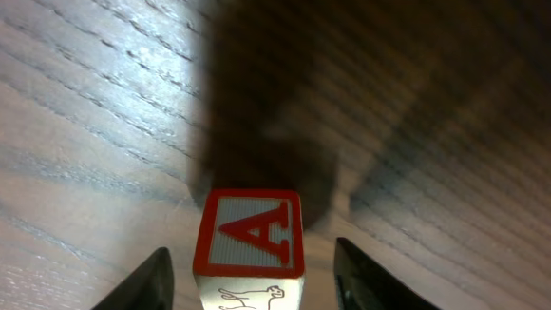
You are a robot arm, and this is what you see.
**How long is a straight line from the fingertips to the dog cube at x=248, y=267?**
approximately 1.7 cm

